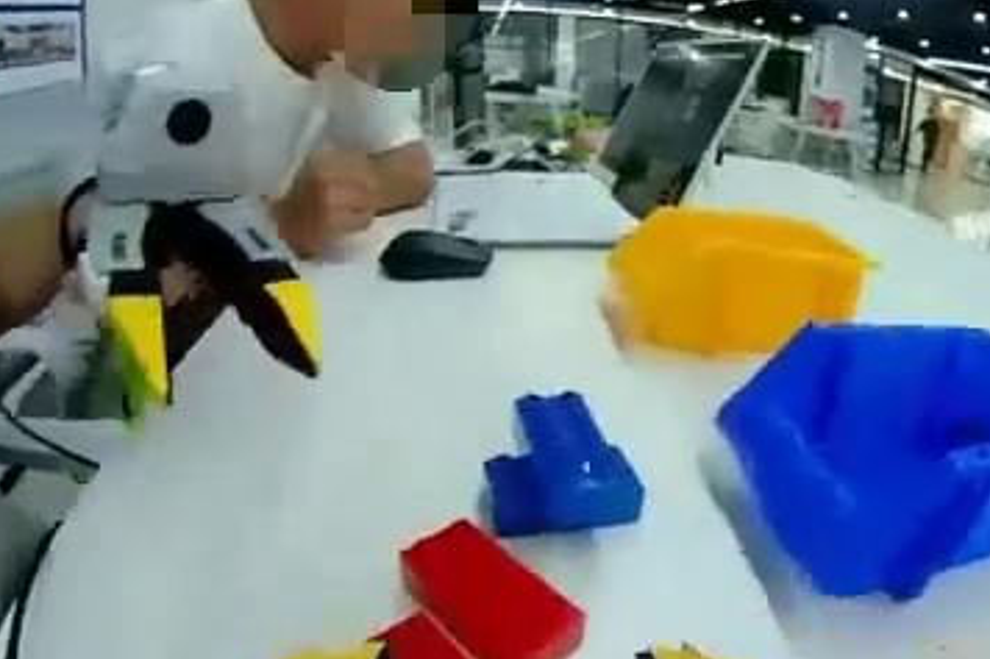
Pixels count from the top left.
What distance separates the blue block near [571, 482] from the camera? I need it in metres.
0.217 metres

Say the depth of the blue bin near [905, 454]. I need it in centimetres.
27.6 centimetres

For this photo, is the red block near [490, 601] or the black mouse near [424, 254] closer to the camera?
the red block

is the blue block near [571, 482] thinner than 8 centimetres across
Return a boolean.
true

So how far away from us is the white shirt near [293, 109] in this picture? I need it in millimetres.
548 millimetres

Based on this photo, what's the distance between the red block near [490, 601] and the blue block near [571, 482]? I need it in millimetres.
57 millimetres

